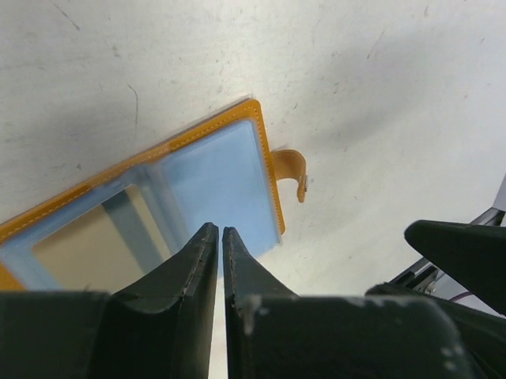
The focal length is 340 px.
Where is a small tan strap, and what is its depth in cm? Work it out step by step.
Pixel: (288, 158)
Edge pixels: (276, 179), (305, 173)
Span in pixels = sqrt((305 - 276)^2 + (179 - 173)^2) = 30 px
Physical span: about 2.0 cm
Distance = focal length * physical span / span in pixels = 340 * 2.0 / 30 = 22.7 cm
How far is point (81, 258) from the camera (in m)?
0.167
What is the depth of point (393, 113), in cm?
28.4
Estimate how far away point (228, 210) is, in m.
0.210
